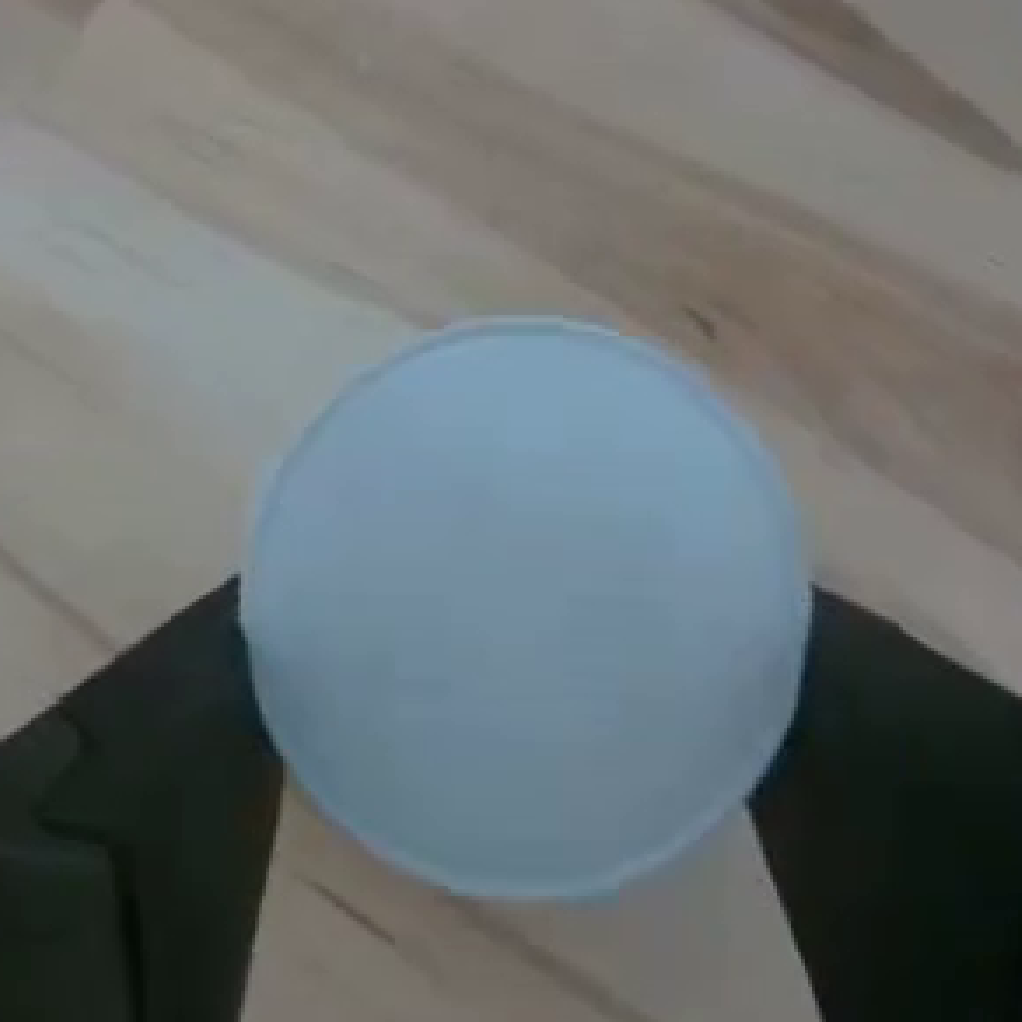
Determine whether the white cap is narrower than 3 inches. Return a boolean. True
please estimate depth for the white cap
[inches] I'd estimate 3 inches.
